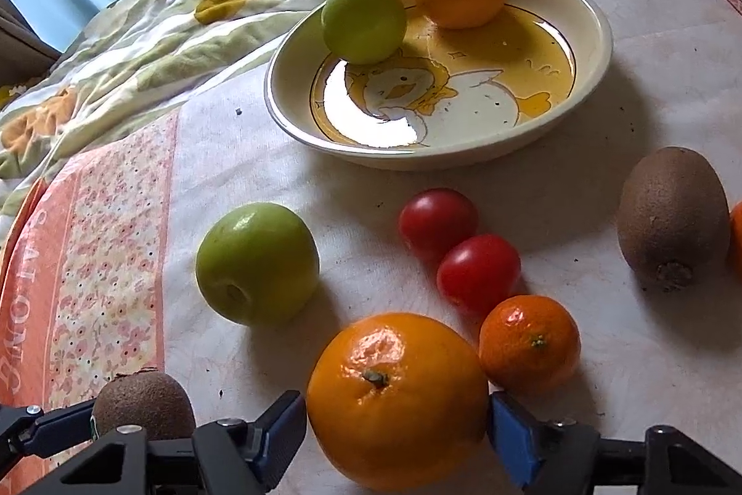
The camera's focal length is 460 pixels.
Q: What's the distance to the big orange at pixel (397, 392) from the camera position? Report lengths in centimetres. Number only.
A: 11.9
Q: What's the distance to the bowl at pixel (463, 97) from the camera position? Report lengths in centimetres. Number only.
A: 23.7
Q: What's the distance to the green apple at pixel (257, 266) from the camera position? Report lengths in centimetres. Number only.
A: 17.9
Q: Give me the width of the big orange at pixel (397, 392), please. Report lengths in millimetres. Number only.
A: 52
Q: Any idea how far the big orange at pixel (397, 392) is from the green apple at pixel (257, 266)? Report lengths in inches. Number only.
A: 3.5
